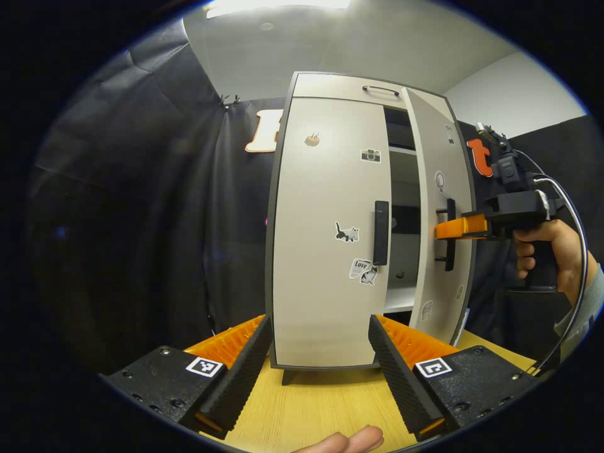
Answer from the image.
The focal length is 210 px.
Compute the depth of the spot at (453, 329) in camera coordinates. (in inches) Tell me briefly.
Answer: It's about 13.6 inches away.
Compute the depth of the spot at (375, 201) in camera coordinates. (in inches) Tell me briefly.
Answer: It's about 15.9 inches away.
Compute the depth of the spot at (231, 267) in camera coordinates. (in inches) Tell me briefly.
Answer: It's about 32.6 inches away.
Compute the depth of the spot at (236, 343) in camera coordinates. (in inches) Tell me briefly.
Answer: It's about 3.9 inches away.
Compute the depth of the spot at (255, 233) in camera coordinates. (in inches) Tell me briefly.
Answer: It's about 32.8 inches away.
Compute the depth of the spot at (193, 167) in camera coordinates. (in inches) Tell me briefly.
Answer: It's about 27.8 inches away.
